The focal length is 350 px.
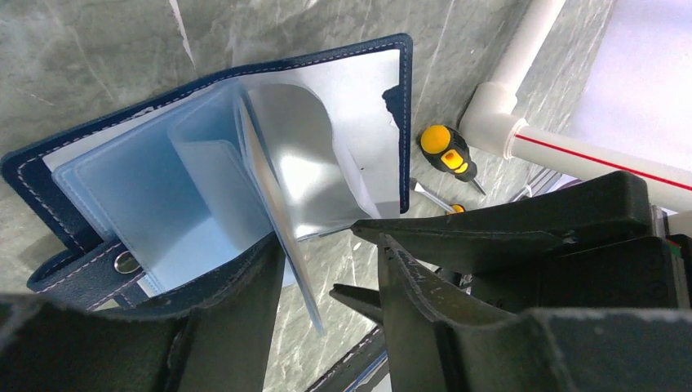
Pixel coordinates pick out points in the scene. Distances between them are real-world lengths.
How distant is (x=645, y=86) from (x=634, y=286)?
0.587 m

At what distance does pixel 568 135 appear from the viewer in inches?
24.20

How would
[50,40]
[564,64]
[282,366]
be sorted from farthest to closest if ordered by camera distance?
1. [564,64]
2. [282,366]
3. [50,40]

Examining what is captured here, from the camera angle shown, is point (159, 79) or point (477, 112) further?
point (477, 112)

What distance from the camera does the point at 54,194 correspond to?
4.57 inches

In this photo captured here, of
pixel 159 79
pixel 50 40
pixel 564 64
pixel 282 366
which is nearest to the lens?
pixel 50 40

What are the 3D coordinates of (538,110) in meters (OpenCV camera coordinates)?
(0.241, -0.109, 0.436)

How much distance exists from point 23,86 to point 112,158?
3.1 centimetres

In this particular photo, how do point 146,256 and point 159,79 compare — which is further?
point 146,256

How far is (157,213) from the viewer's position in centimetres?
14.4

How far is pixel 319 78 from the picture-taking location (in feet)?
0.503

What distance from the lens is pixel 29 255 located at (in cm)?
12.0

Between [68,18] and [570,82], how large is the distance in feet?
1.822

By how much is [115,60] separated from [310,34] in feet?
0.267

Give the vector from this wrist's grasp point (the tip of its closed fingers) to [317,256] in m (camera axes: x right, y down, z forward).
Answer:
(-0.013, 0.022, 0.089)

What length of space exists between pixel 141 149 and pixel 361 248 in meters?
0.179

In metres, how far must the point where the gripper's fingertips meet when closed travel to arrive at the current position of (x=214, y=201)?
0.055

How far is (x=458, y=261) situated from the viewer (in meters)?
0.182

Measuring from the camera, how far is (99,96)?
11.5 cm

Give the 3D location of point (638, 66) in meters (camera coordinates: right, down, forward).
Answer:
(0.449, -0.201, 0.532)

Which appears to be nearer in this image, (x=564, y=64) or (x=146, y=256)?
(x=146, y=256)

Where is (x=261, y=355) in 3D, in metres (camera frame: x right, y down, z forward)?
(-0.026, 0.049, 0.110)

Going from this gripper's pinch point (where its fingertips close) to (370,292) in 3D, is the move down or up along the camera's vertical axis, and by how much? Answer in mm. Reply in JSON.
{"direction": "down", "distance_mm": 26}

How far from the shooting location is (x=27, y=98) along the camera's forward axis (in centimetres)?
10.3

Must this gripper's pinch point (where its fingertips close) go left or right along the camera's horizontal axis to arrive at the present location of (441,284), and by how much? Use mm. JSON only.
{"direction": "right", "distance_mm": 31}

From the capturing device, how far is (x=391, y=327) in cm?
10.5

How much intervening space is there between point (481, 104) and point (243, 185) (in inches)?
8.26
